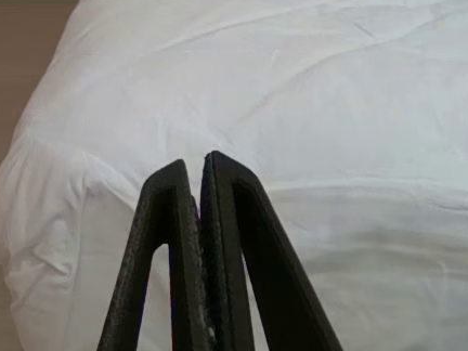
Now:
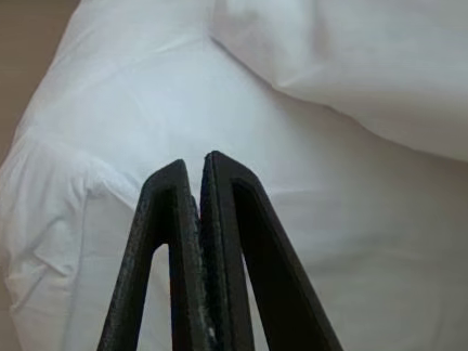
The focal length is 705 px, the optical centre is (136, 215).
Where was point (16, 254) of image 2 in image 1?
[15, 252]
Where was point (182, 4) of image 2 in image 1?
[181, 3]
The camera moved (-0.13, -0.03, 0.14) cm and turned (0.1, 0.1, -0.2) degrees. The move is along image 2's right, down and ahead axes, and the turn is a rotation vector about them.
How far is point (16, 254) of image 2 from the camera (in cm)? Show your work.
Same point in image 1: (15, 252)
Lens distortion: small
Corrected for the turn = (15, 252) rotated by (-0.1, -0.1, 0.2) degrees = (14, 253)
Parallax in x = 14 − 16 = -2 px, too small to triangulate
Estimated depth ≈ 50.9 cm
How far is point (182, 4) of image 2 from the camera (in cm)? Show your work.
Same point in image 1: (181, 3)
Lens distortion: small
Corrected for the turn = (181, 3) rotated by (-0.1, -0.1, 0.2) degrees = (180, 5)
Parallax in x = 180 − 182 = -2 px, too small to triangulate
Estimated depth ≈ 67.4 cm
